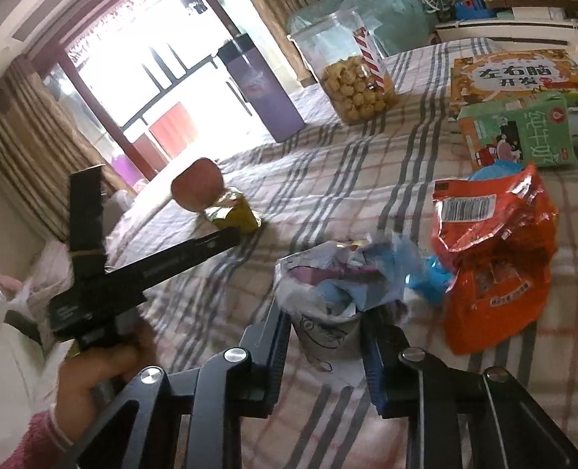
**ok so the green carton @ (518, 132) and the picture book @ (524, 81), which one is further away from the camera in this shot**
The picture book is farther.

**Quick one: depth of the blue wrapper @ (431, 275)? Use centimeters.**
Approximately 13.3 centimeters.

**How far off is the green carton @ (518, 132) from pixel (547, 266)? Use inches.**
About 4.4 inches.

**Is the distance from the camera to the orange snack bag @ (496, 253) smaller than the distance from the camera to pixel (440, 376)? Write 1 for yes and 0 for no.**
0

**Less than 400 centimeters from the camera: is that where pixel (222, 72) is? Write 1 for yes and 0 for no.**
1

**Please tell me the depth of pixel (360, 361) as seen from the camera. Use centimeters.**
About 10.2 centimeters from the camera.

